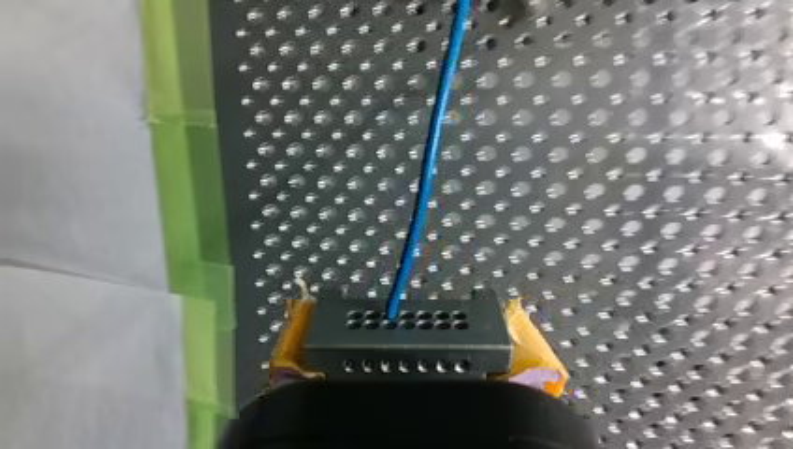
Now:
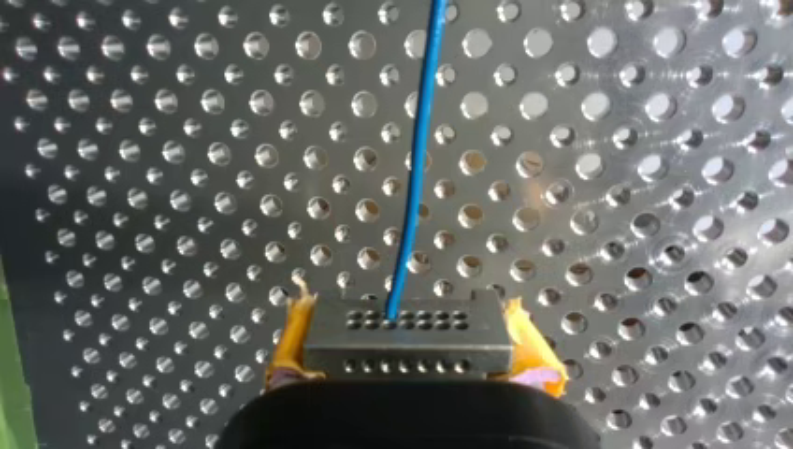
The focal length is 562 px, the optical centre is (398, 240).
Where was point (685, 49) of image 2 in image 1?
[673, 305]
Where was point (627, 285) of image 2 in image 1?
[644, 434]
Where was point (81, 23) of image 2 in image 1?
[311, 260]
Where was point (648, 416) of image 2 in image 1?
out of view
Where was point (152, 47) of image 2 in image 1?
[354, 276]
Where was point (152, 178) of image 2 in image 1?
hidden
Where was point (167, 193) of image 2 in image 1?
hidden
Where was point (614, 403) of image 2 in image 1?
out of view
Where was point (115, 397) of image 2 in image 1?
out of view
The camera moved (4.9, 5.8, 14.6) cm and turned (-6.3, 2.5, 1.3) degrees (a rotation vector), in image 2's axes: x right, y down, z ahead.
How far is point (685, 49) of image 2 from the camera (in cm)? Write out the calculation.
Match in image 1: (673, 305)
Lens distortion: small
Corrected for the turn = (673, 305) rotated by (6.3, -2.5, -1.3) degrees = (642, 236)
Parallax in y = 236 − 49 = 187 px
Pixels from centre = 236 − 240 = -4 px
Depth = (focal length × move down − pixels from centre × move ahead) ÷ parallax = (562 × 5.8 − (-4) × 14.6) ÷ 187 = (3259.6 − (-58.4)) ÷ 187 = 3318 ÷ 187 = 17.7 cm
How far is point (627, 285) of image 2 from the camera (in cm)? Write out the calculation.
Match in image 1: (644, 434)
Lens distortion: small
Corrected for the turn = (644, 434) rotated by (6.3, -2.5, -1.3) degrees = (612, 359)
Parallax in y = 359 − 285 = 74 px
Pixels from centre = 359 − 240 = 119 px
Depth = (focal length × move down − pixels from centre × move ahead) ÷ parallax = (562 × 5.8 − 119 × 14.6) ÷ 74 = (3259.6 − 1737.4) ÷ 74 = 1522.2 ÷ 74 = 20.6 cm
